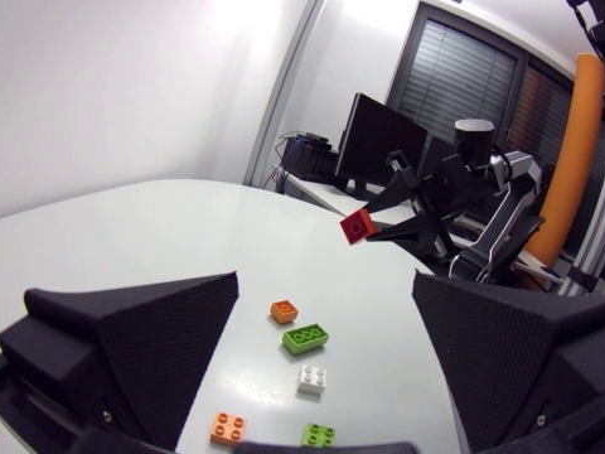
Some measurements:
Which one is more distant from the lens: pixel [158, 170] or pixel [441, 19]?
pixel [441, 19]
Let me know how far beyond pixel [219, 145] pixel [323, 83] sits along the viewing direction.
approximately 94.8 centimetres
Distance, pixel [441, 19] to pixel [219, 145]?
approximately 237.9 centimetres
